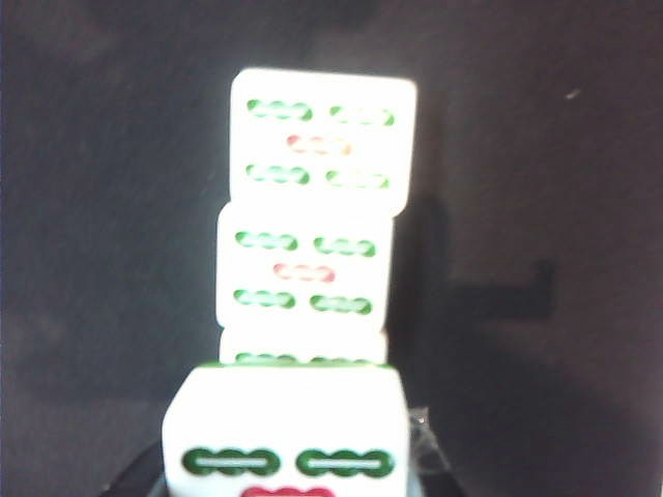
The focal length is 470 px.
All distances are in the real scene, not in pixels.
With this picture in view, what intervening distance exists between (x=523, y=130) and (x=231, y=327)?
100 millimetres

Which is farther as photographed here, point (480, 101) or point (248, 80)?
point (480, 101)

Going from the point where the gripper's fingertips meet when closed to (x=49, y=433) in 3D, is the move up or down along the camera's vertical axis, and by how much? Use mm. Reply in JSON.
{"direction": "down", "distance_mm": 23}

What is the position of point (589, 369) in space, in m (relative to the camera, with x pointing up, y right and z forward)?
(-0.038, 0.079, 0.149)

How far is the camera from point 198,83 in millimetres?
137

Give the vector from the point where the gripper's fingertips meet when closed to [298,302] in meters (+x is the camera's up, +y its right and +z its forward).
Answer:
(0.024, -0.002, 0.030)

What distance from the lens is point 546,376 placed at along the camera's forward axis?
0.490 ft

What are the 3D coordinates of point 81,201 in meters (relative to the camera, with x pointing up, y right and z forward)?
(0.015, -0.079, 0.144)

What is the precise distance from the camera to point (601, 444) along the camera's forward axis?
153 millimetres

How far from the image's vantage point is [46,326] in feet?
0.493

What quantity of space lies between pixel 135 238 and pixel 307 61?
0.243ft

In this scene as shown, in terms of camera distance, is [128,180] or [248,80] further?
[128,180]

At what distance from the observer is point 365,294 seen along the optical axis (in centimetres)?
12.4

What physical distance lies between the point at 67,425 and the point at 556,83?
18.6 cm

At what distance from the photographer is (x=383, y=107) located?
0.381 feet

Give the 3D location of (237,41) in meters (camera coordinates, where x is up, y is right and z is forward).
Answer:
(0.059, -0.029, 0.135)

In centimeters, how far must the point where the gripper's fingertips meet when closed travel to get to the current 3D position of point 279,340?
3.5

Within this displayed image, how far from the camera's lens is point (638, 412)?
15.1 cm

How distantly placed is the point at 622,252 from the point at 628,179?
2.2 centimetres

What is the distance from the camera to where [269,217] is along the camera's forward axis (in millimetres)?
121

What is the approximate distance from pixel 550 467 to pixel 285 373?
112 mm

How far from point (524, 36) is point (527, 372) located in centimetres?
10.0

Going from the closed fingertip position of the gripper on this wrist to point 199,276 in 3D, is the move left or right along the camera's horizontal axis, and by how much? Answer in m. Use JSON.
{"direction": "left", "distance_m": 0.034}

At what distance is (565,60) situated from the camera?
134mm
